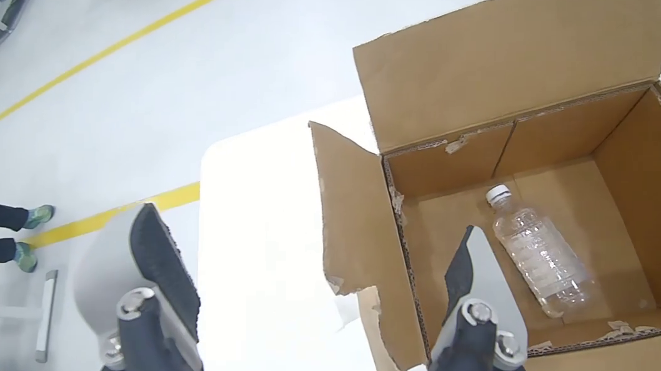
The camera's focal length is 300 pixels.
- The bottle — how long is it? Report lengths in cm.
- Looks like 19.2 centimeters.
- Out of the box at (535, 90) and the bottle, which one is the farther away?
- Looks like the bottle.
